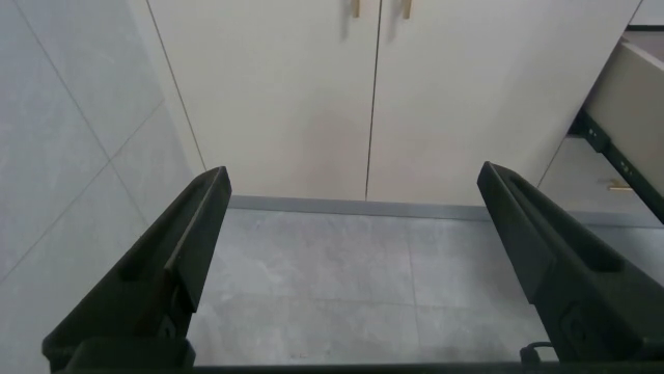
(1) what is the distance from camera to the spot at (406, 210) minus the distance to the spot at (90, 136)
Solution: About 47.9 cm.
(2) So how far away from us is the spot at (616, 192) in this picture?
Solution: About 84.1 cm.
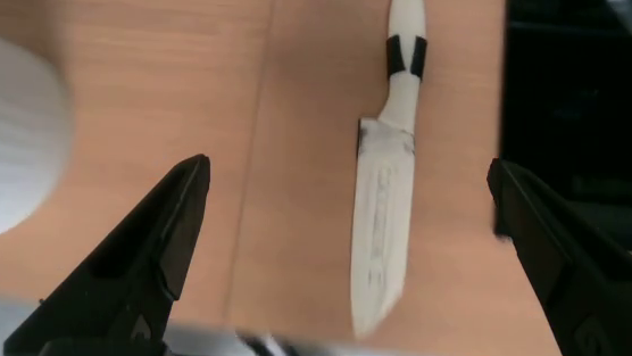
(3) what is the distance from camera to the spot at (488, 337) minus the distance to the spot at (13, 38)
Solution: About -7.3 cm.
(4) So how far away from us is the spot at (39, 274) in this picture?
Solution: About 31.4 cm.
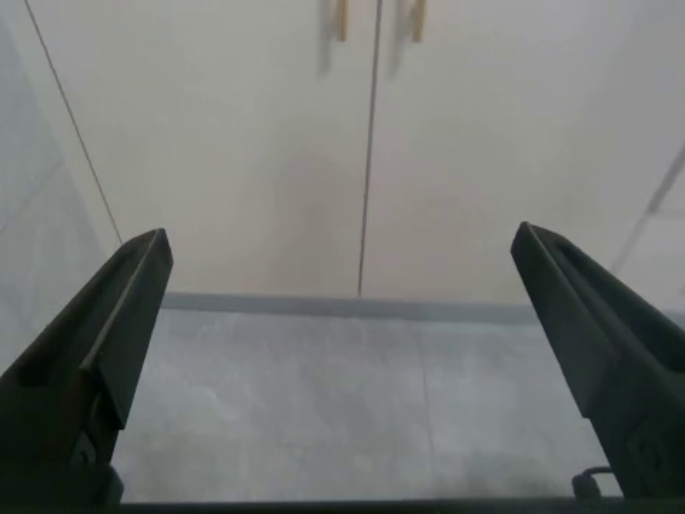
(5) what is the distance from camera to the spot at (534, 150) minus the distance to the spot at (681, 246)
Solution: About -12.1 cm.
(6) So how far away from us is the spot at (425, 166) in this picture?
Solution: About 67.6 cm.
